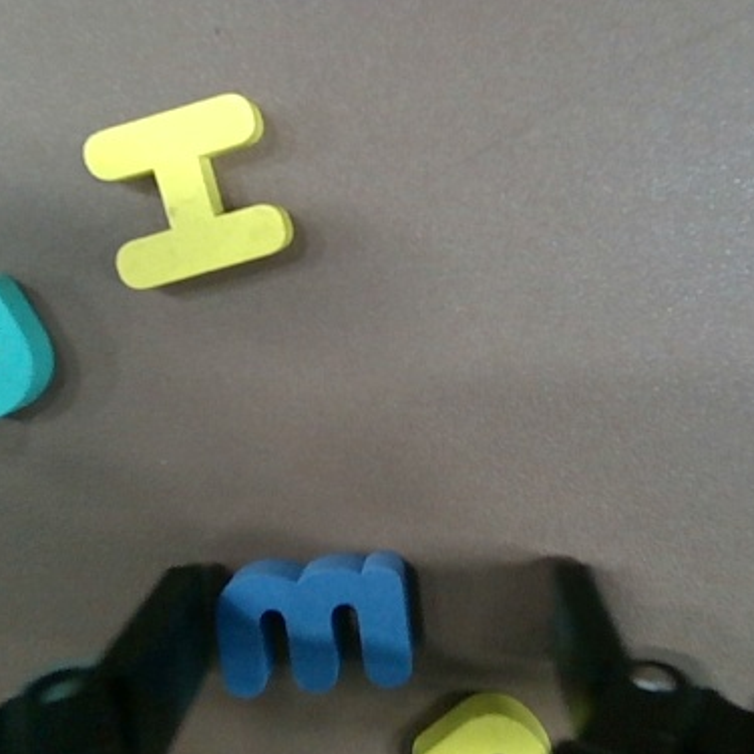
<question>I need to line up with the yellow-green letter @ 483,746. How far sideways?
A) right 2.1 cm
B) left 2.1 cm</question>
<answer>A</answer>
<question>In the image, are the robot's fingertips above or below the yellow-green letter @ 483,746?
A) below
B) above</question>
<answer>B</answer>
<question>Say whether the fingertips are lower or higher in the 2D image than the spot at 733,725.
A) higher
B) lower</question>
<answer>A</answer>
